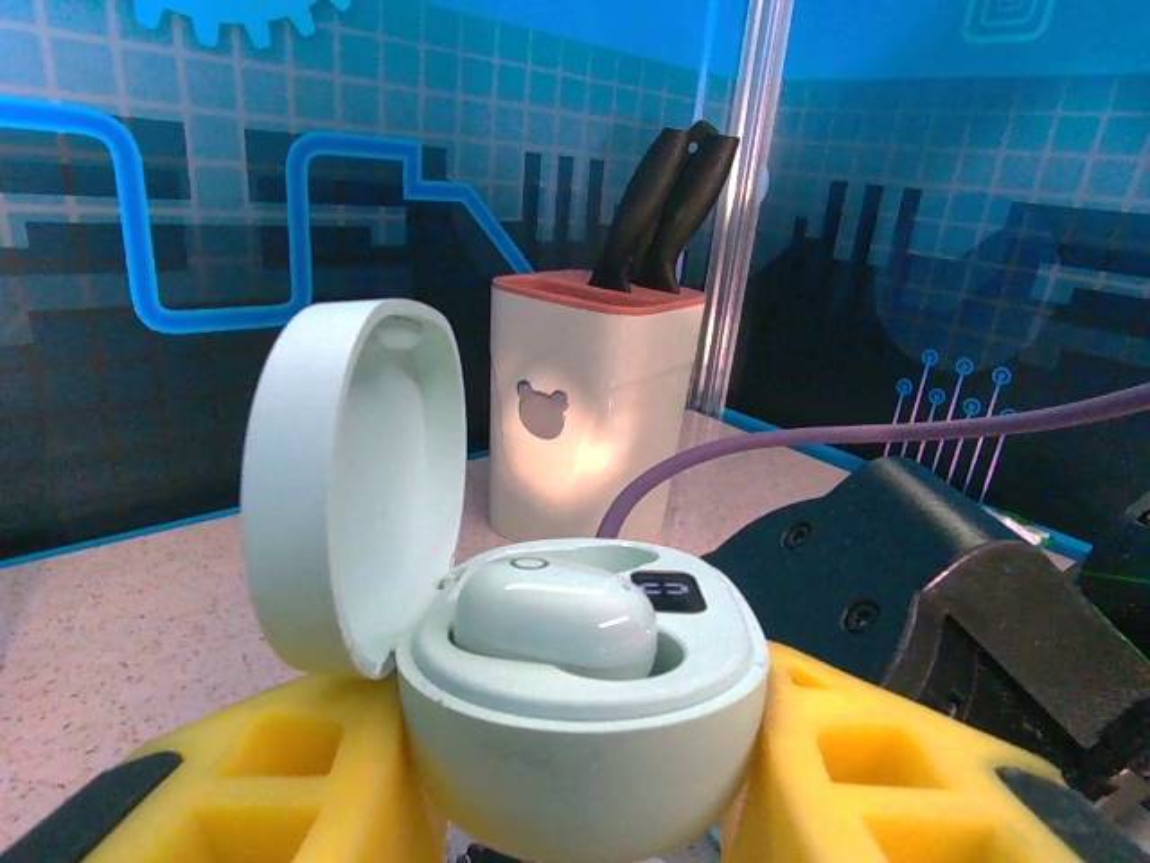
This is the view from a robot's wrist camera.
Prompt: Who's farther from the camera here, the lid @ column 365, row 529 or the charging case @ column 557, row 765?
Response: Farther: the lid

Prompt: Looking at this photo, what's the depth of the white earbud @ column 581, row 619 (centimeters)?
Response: Somewhere near 6.5 cm.

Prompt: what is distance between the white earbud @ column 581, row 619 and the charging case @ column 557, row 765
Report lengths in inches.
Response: Best guess: 0.5 in.

